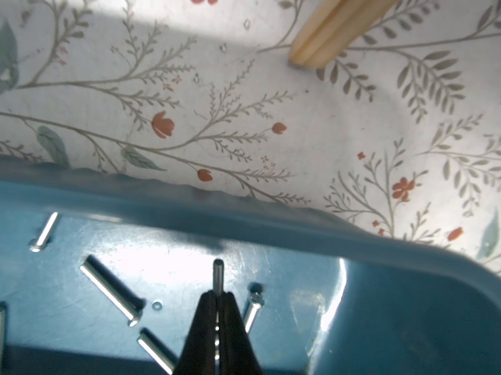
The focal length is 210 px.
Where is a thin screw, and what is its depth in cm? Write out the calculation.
Location: (121, 302)
Endpoints: (85, 260), (138, 321)
Apparent size = √((138 − 85)² + (321 − 260)²) = 81 px
Real size ≈ 4.5 cm
Depth = focal length × real size / apparent size = 210 × 4.5 / 81 = 11.7 cm
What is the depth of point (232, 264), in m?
0.12
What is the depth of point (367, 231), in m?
0.13
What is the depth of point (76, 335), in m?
0.12
